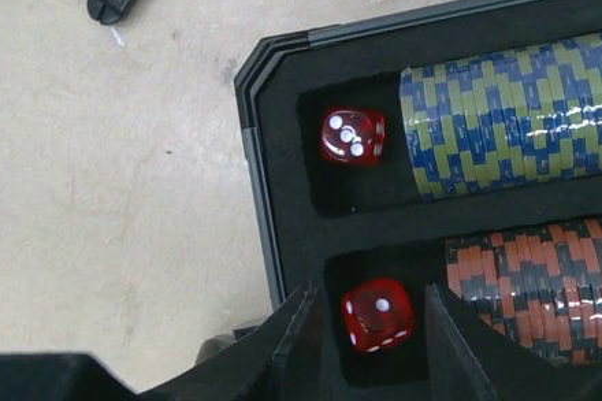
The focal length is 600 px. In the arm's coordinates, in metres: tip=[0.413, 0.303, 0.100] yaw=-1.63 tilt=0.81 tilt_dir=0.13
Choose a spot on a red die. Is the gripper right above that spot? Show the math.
Red die: pixel (374, 308)
Spot straight below the gripper: (401, 264)
Gap right in the image: about -0.008 m
Gap up in the image: about -0.013 m
Image right, in the arm's axes = (cos(yaw), sin(yaw)) = (cos(-1.63), sin(-1.63)) = (-0.059, -0.998)
Image up, in the arm's axes = (-sin(yaw), cos(yaw)) = (0.998, -0.059)
Move = gap right * image right + gap up * image up = -0.008 * (-0.059, -0.998) + (-0.013) * (0.998, -0.059) = (-0.013, 0.009) m
New position = tip + move = (0.413, 0.303) + (-0.013, 0.009) = (0.400, 0.312) m
Distance to move = sqrt((-0.013)^2 + 0.009^2) = 0.016 m
Lined up (within 0.02 m)? 0.016 < 0.02, so yes
